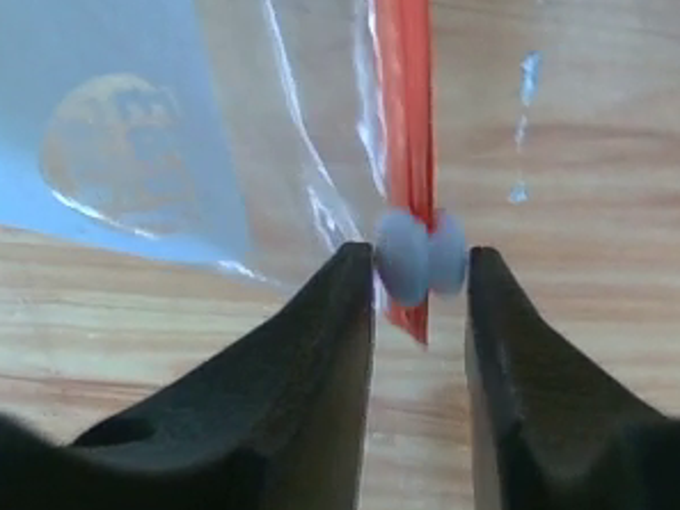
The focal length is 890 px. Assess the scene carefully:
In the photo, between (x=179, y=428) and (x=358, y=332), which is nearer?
(x=179, y=428)

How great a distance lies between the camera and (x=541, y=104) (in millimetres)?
209

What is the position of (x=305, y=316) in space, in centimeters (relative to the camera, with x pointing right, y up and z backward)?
(-0.4, -0.7, -11.4)

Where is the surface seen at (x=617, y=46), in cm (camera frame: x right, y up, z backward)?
(6.4, 4.8, -19.8)

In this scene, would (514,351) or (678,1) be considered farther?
(678,1)

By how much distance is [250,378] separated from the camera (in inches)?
3.70

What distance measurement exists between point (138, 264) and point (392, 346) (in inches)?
2.88

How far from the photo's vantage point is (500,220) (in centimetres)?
22.9

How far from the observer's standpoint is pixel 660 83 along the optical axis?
0.662ft

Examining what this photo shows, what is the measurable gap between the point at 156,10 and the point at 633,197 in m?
0.125

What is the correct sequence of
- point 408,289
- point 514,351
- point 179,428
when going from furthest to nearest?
point 408,289, point 514,351, point 179,428

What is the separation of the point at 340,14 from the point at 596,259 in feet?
0.307

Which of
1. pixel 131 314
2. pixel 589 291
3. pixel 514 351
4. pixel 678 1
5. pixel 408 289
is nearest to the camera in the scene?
pixel 514 351

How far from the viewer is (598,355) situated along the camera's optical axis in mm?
250

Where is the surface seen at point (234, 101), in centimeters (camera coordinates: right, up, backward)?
(-2.5, 3.7, -21.8)

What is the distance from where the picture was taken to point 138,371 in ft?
0.899

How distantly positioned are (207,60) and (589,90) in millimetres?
91

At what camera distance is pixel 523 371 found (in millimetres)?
93

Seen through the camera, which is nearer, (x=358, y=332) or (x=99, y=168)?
(x=358, y=332)

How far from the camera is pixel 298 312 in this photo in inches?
4.55

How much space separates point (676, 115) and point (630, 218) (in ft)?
0.101

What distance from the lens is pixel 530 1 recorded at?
195 millimetres
